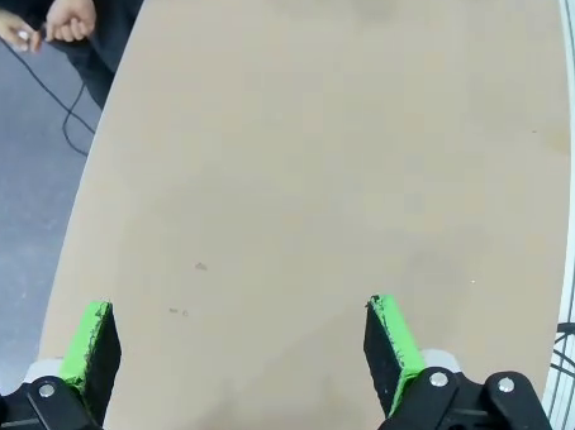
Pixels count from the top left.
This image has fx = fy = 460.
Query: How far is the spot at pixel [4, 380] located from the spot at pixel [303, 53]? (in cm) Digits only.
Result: 129.4
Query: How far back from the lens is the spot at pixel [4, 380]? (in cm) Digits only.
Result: 113.0
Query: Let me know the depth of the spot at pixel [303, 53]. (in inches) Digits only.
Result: 16.7
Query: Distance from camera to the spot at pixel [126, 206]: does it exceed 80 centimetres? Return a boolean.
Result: False
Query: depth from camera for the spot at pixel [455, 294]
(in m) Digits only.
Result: 0.340
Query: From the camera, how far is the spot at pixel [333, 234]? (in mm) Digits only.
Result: 370
